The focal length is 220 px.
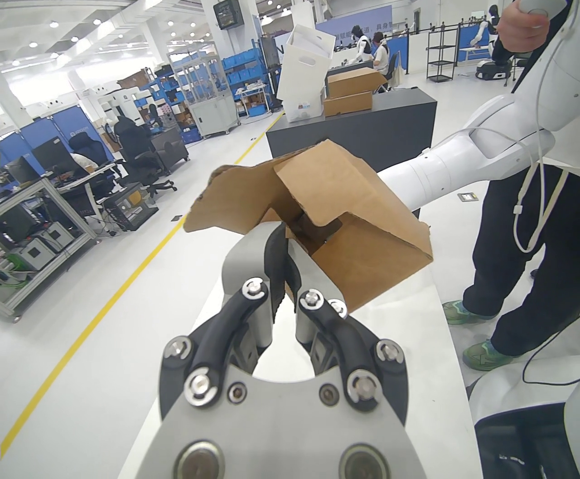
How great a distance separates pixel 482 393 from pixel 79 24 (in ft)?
27.91

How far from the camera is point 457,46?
4.33 m

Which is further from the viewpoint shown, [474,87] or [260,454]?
[474,87]

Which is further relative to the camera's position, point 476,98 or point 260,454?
point 476,98

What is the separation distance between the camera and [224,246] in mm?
1923

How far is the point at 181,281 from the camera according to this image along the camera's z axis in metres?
1.71

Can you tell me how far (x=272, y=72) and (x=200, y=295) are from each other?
6.24 m

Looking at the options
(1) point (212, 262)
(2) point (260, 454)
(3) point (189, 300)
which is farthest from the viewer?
(1) point (212, 262)

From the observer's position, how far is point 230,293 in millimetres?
98

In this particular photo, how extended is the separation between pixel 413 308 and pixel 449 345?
0.09 metres

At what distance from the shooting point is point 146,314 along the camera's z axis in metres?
1.53

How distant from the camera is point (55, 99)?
4.53 meters

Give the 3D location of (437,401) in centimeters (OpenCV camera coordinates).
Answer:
(25.5, 26.3, 33.5)

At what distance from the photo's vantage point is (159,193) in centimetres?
336.5

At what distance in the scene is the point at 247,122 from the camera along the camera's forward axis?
18.996 feet

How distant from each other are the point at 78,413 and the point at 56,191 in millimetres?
2282

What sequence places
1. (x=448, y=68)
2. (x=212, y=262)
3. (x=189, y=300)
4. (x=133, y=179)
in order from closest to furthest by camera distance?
(x=189, y=300) → (x=212, y=262) → (x=133, y=179) → (x=448, y=68)

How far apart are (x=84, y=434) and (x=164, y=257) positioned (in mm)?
1334

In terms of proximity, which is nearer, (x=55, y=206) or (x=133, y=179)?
(x=55, y=206)

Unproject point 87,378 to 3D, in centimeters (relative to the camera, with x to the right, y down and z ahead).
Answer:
(-122.6, 85.2, 125.3)

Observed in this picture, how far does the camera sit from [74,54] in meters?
4.71

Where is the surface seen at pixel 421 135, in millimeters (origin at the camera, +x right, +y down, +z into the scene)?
(592, -456, 895)

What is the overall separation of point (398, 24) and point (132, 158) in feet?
22.03
